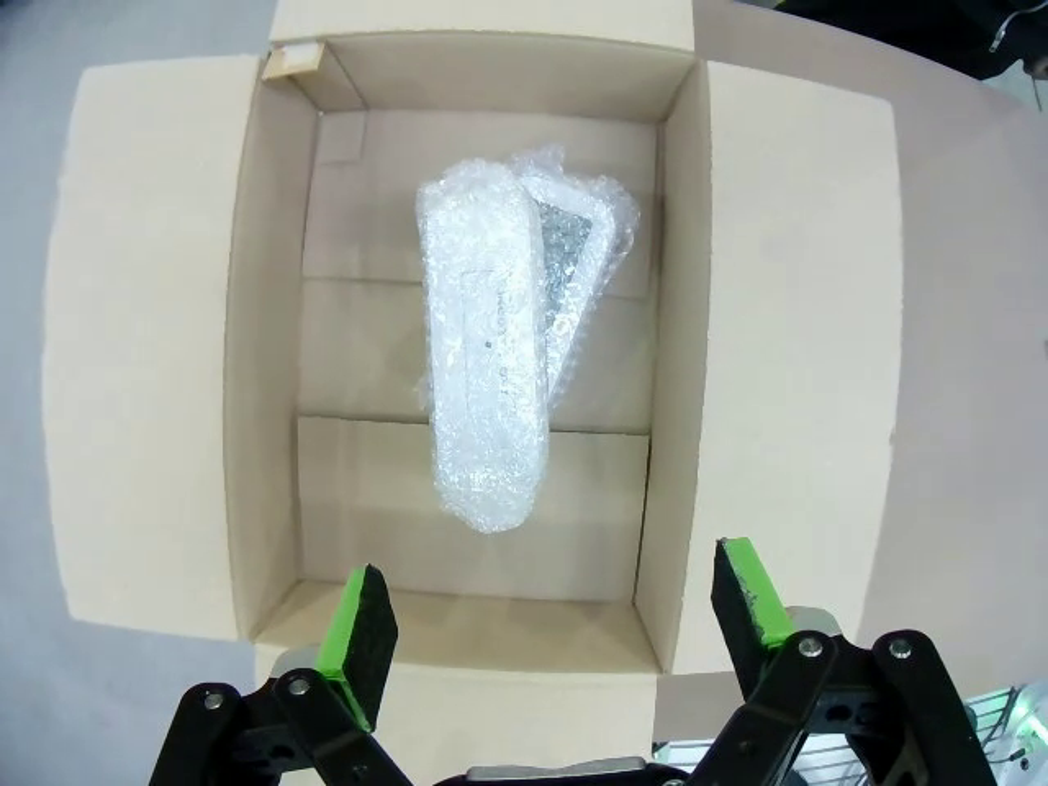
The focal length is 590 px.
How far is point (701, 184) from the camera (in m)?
0.30
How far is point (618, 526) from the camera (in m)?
0.40
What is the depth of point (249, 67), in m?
0.27
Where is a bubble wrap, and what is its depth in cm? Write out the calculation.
Pixel: (478, 216)
Edges: (475, 160), (500, 529)
Size in pixels = √((500 − 475)² + (529 − 160)²) = 370 px
True size ≈ 17.3 cm
Depth = focal length × true size ÷ size in pixels = 590 × 17.3 ÷ 370 = 27.6 cm
